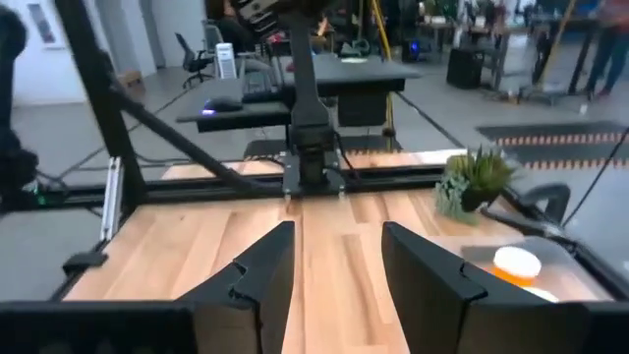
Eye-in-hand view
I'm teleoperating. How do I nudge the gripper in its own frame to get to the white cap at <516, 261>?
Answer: 225 millimeters right; 161 millimeters down; 213 millimeters forward
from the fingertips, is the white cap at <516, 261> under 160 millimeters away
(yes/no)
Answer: no
